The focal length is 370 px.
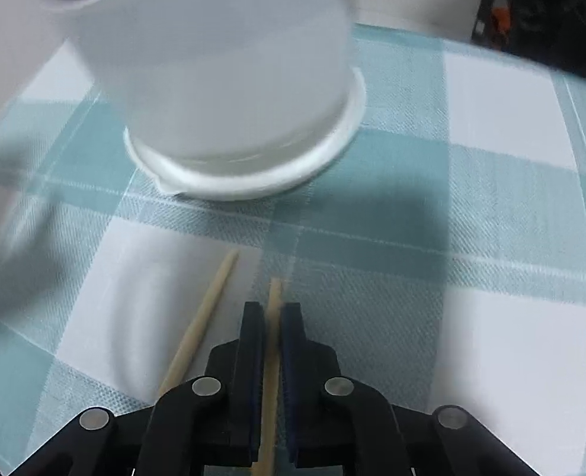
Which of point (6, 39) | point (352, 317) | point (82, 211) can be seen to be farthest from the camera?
point (6, 39)

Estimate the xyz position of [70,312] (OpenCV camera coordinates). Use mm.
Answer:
(-102, 36, 143)

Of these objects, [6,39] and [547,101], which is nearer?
[547,101]

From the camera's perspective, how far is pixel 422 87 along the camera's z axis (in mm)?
185

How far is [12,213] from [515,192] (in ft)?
0.920

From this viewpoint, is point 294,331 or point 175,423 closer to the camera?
point 175,423

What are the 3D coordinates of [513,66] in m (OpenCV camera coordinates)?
(0.147, -0.110, 0.189)

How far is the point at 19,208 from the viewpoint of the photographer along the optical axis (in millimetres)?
177

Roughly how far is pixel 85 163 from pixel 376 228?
0.160 m

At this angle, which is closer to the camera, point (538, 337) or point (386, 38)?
point (538, 337)

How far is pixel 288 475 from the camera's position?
11.0 cm

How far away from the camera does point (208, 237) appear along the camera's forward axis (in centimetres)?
15.4

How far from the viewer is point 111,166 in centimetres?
17.7

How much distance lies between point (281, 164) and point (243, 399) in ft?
0.324

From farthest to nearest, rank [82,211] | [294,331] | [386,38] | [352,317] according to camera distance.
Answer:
[386,38] → [82,211] → [352,317] → [294,331]

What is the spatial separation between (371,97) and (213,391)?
16.4 cm

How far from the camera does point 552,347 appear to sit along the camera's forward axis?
11.9 centimetres

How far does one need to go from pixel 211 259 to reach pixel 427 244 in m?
0.090

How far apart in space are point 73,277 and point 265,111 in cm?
11.8

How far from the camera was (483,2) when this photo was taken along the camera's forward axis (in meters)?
0.689

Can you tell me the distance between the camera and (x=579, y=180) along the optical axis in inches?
5.90

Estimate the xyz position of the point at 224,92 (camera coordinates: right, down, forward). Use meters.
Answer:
(-0.022, -0.047, 0.110)

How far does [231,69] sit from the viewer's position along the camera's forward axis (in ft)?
0.332
